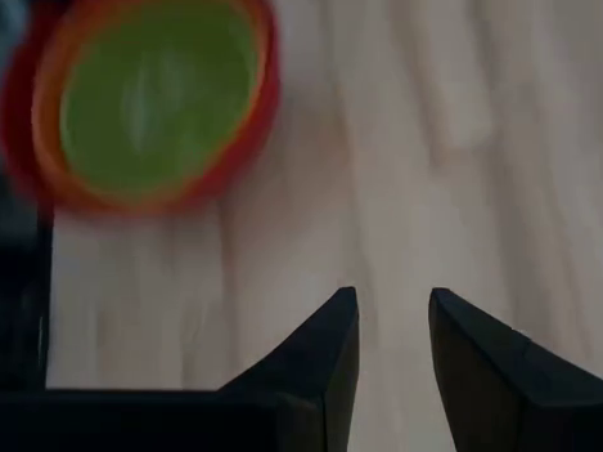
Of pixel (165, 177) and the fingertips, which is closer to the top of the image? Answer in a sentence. Pixel (165, 177) is closer to the top edge than the fingertips.
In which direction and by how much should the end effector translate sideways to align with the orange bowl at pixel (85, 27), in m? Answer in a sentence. The TCP must translate sideways to align with the orange bowl at pixel (85, 27), by 0.252 metres to the left.
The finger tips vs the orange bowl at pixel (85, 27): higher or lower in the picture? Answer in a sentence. The finger tips are lower in the picture.
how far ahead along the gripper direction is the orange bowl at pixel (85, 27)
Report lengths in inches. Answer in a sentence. For the fingertips to be even with the orange bowl at pixel (85, 27), the arm must advance 12.5 inches.
